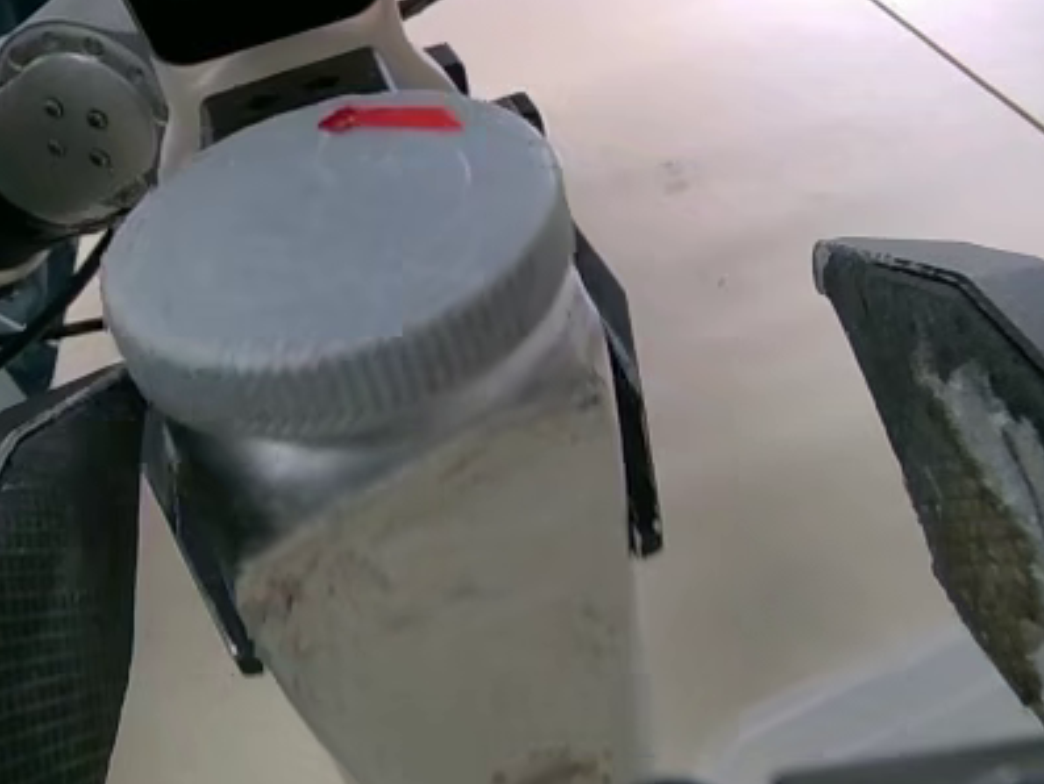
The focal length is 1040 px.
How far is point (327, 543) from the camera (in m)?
0.09
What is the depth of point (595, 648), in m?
0.11
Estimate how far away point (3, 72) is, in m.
0.26
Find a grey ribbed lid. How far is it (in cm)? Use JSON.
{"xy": [311, 282], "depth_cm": 8.8}
